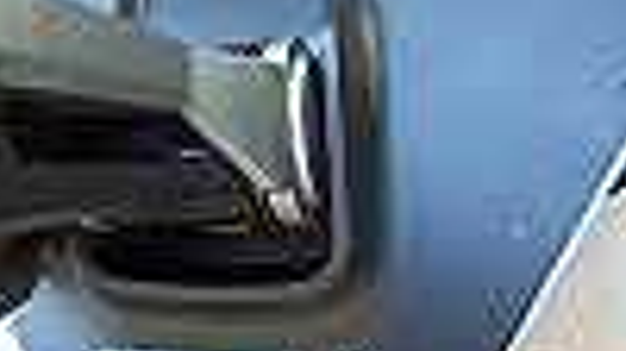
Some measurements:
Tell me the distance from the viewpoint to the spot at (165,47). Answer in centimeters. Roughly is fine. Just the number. 23
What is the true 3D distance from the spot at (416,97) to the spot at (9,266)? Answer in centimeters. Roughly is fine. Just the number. 29
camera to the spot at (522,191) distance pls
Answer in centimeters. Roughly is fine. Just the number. 37
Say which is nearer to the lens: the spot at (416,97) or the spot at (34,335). spot at (416,97)
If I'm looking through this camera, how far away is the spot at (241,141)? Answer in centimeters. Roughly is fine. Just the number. 29
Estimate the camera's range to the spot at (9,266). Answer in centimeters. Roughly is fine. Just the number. 35
